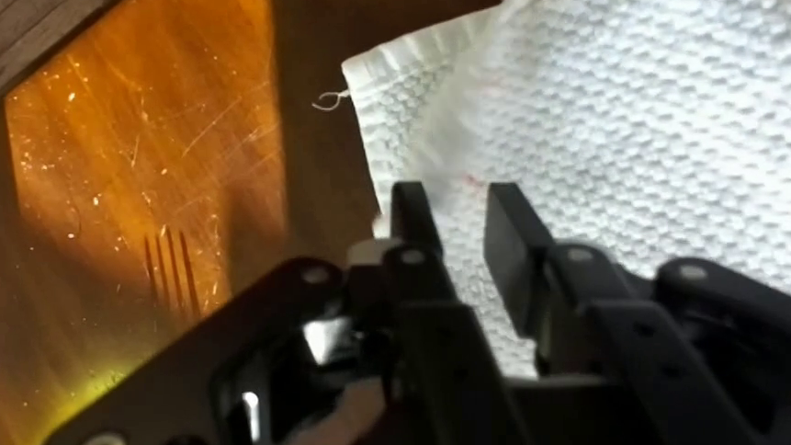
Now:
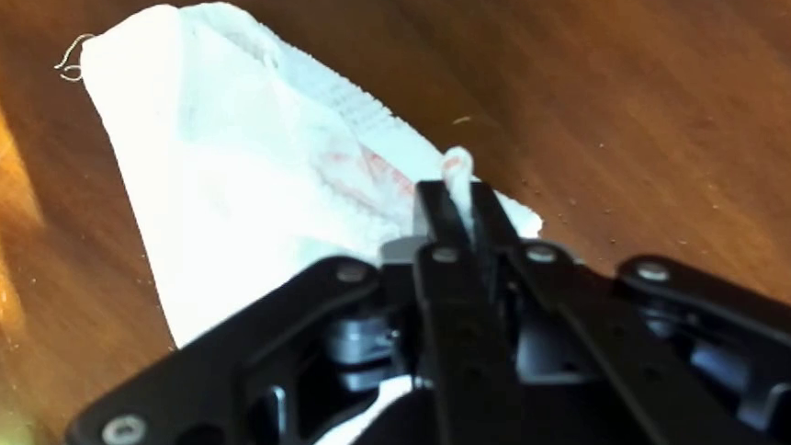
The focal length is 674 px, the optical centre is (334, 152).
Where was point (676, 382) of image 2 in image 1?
on the gripper
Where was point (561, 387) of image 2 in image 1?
on the gripper
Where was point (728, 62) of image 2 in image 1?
out of view
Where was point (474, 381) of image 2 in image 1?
on the gripper
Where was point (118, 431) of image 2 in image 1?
on the gripper
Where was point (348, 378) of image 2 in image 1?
moved
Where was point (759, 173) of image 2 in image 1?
out of view
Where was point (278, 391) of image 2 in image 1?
on the gripper
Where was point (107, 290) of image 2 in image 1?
hidden
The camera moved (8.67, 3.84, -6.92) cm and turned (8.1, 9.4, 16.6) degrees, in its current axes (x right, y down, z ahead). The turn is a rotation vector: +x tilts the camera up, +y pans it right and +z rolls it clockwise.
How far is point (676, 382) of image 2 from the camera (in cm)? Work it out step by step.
Match in image 1: it moves with the camera, so can't triangulate
Depth ≈ 8.6 cm
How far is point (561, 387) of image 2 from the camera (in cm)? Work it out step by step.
Match in image 1: it moves with the camera, so can't triangulate
Depth ≈ 9.5 cm
